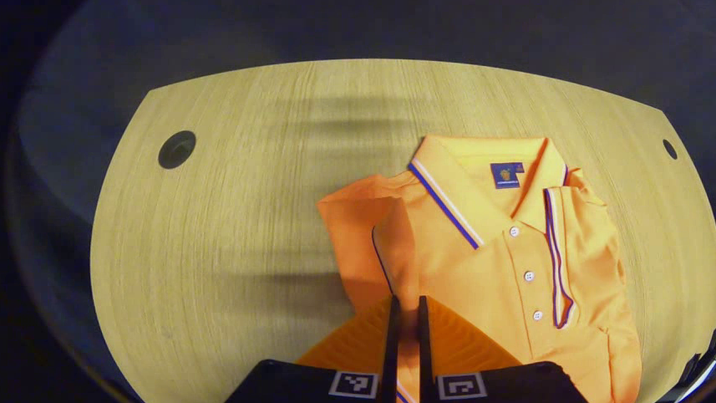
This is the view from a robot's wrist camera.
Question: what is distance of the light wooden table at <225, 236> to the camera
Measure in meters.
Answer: Roughly 0.232 m from the viewpoint.

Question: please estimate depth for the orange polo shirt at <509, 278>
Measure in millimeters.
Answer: The camera is 197 mm from the orange polo shirt at <509, 278>.

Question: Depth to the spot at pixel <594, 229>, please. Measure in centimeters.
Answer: It's 18.4 cm away.

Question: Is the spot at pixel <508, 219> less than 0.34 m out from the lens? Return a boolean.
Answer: True

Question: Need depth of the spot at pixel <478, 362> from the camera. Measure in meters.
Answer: Close to 0.074 m.

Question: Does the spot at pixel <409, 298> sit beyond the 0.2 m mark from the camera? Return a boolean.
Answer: False

